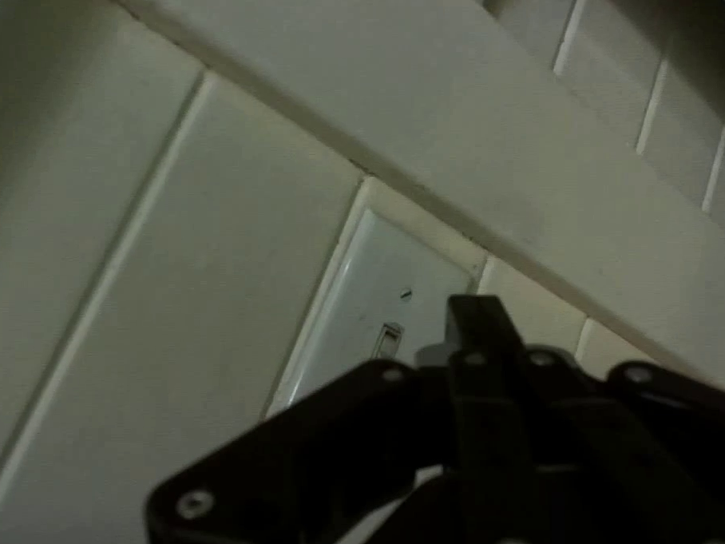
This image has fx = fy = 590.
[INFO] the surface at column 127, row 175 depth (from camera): 8.5 inches
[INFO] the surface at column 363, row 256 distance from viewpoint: 10.4 inches
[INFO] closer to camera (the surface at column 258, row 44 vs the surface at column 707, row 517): the surface at column 707, row 517
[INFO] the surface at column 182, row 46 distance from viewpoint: 8.9 inches
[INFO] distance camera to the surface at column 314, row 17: 9.3 inches
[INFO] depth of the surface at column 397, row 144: 10.1 inches
